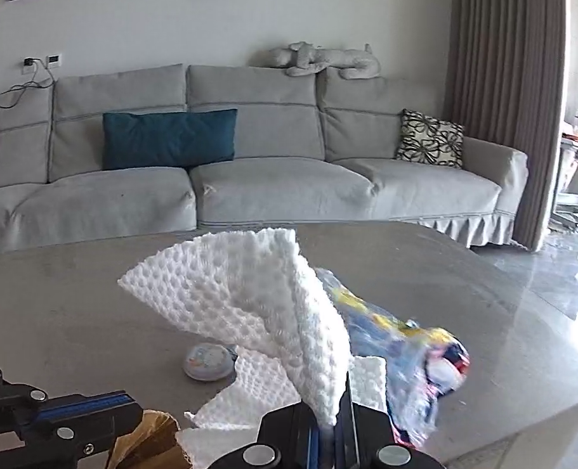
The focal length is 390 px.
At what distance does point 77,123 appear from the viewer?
175.2 cm

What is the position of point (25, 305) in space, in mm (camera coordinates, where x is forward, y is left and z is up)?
(541, 449, -101)

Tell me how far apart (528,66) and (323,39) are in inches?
50.05

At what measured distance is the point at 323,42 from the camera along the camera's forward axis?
7.392 ft

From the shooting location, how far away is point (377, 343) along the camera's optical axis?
315mm

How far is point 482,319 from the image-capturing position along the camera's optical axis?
53.2 cm

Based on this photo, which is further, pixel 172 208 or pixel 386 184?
pixel 386 184

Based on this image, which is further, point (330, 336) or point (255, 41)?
point (255, 41)

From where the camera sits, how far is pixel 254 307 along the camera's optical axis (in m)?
0.10

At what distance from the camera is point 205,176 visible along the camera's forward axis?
156.0 centimetres

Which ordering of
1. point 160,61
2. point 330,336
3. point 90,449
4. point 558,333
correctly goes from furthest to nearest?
point 160,61
point 558,333
point 90,449
point 330,336

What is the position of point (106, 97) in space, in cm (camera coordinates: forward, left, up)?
(181.0, 96.1, 73.8)

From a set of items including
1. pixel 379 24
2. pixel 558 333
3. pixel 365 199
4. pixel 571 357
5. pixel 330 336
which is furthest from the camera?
pixel 379 24

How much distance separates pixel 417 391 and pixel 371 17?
260.1 centimetres

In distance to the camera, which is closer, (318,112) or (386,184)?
(386,184)

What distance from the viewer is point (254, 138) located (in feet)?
6.58

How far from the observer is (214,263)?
0.10 m

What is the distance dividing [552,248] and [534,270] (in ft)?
1.81

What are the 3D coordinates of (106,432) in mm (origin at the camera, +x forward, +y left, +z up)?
(137, 80, -80)

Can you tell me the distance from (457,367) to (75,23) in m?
2.50

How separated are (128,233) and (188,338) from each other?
3.351ft

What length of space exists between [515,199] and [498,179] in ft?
0.58

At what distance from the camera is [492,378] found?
401 mm
